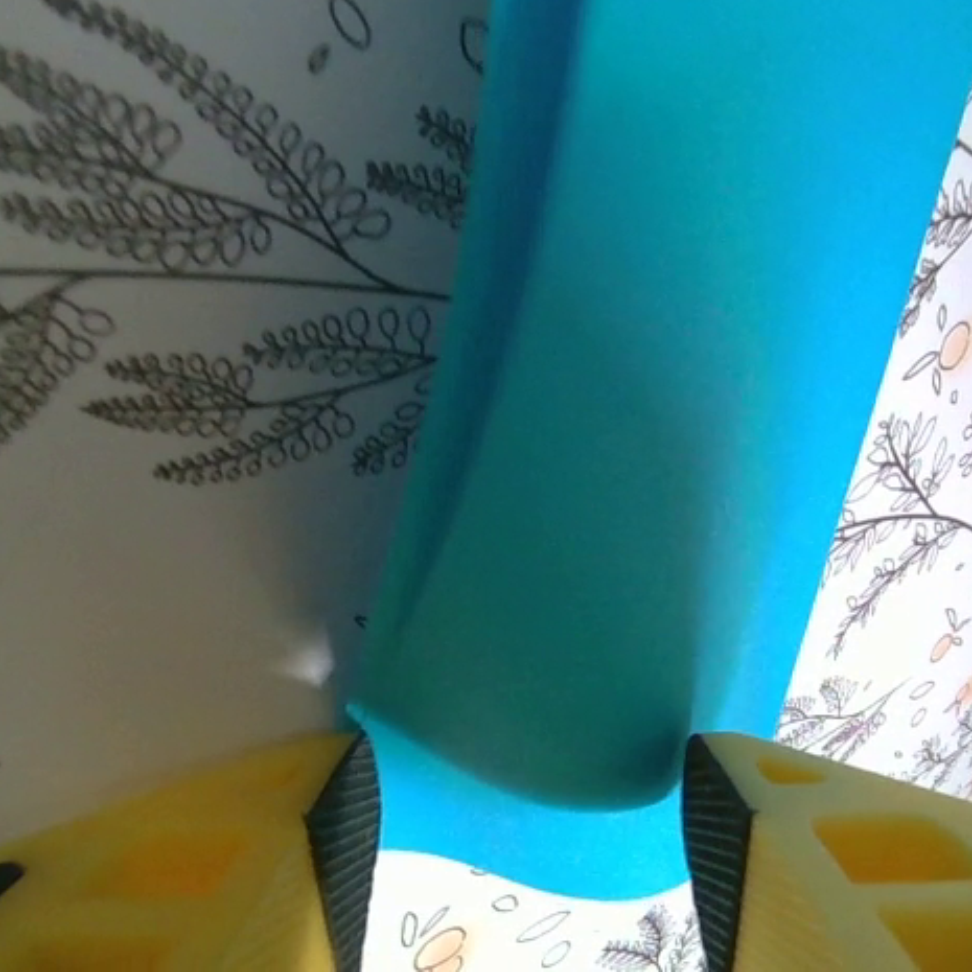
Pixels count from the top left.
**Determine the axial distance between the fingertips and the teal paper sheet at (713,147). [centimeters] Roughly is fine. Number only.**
2

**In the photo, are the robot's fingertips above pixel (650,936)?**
yes

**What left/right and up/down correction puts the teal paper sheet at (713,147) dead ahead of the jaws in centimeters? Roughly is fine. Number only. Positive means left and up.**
[-2, 7]

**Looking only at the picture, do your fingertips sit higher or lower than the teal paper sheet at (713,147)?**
lower

